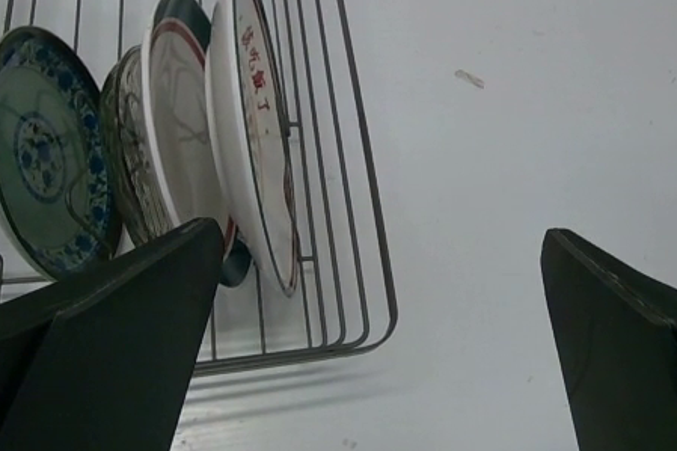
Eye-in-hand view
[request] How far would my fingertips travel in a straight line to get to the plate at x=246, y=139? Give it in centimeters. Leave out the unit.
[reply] 12.9
